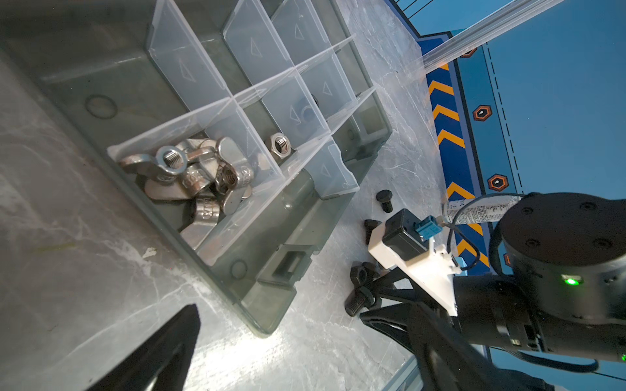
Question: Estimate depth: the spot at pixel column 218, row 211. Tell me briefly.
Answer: It's 16.2 cm away.

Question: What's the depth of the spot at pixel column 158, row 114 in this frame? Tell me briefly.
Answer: Depth: 16.2 cm.

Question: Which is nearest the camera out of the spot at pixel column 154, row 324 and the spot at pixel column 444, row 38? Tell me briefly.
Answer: Closer: the spot at pixel column 154, row 324

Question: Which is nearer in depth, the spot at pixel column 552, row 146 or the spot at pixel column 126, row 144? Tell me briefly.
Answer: The spot at pixel column 126, row 144 is nearer.

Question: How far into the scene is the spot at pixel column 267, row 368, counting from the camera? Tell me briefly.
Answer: Depth: 18.9 cm.

